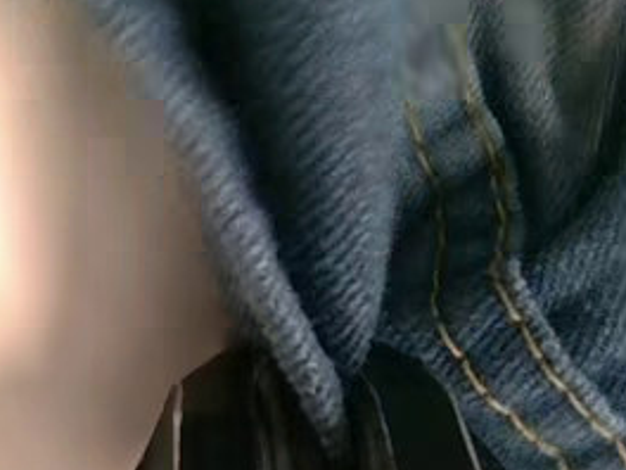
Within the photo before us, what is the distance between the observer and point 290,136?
7.5cm

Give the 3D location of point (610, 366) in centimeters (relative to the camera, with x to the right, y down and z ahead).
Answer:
(3.1, 1.4, 9.8)

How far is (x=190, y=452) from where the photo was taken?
6.8 cm

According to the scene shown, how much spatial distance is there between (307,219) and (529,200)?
34 millimetres

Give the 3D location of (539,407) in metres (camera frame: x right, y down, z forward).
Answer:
(0.023, 0.018, 0.096)

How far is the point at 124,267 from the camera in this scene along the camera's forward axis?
87 mm

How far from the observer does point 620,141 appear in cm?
10.7

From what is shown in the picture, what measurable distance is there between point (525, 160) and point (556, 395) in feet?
0.08

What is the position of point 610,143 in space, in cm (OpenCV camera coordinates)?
(3.3, -1.0, 10.8)

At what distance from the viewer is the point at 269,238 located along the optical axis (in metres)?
0.08

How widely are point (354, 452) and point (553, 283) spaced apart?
35 millimetres

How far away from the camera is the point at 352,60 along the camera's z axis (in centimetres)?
7.5

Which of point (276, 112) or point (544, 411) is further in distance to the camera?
point (544, 411)

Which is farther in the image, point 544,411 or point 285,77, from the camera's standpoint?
point 544,411

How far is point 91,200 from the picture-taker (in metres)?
0.08

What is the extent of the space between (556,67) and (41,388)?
0.07 metres

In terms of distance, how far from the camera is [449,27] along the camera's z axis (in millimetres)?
96

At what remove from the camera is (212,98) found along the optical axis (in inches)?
2.98

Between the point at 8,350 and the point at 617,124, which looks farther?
the point at 617,124

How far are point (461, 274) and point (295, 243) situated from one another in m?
0.03
